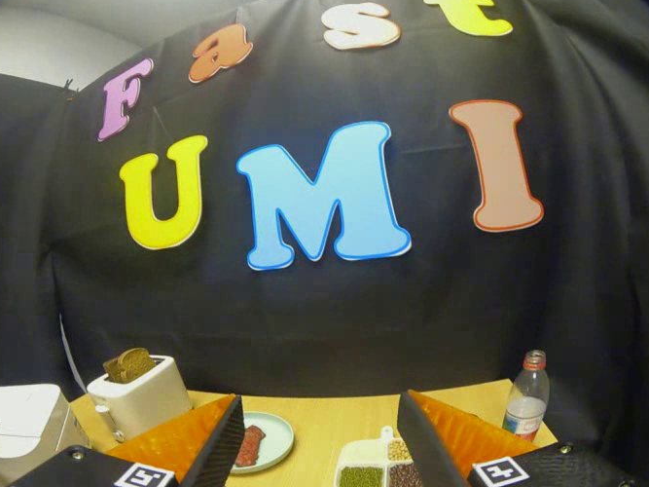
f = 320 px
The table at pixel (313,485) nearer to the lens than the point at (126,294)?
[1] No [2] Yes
2
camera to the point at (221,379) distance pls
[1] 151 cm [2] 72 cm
2
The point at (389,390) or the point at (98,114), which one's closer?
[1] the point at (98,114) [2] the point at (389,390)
2
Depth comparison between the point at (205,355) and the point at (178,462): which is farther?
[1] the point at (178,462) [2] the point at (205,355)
2
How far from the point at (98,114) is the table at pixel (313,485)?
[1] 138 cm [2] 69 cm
1
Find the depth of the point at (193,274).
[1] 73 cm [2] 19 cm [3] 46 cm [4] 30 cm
1
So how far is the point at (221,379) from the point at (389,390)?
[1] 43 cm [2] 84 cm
1
